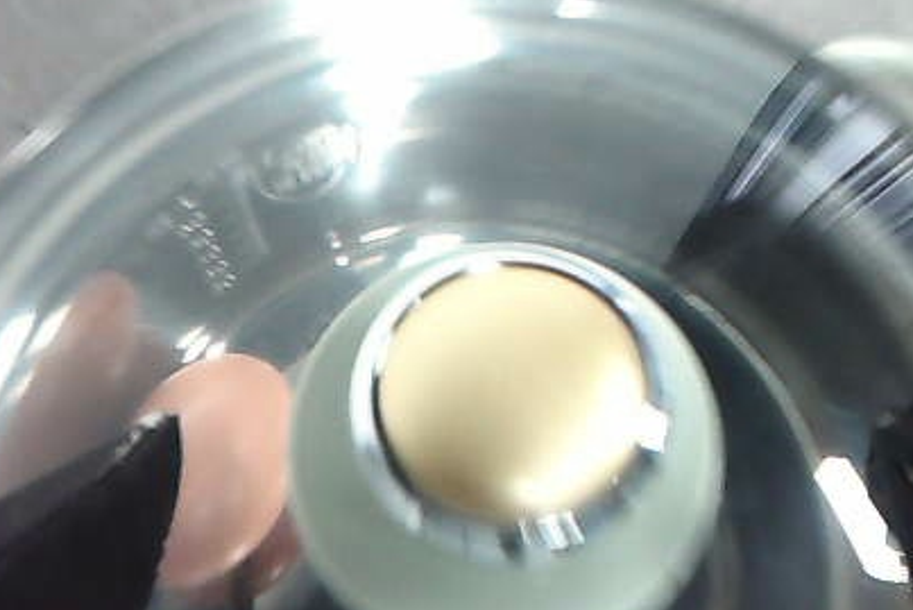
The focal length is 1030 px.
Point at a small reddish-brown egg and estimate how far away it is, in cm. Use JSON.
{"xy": [232, 466], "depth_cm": 26.3}
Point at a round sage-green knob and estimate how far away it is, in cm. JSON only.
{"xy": [506, 461], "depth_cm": 15.3}
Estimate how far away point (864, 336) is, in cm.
25.0
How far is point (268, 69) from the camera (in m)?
0.25
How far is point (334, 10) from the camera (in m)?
0.25
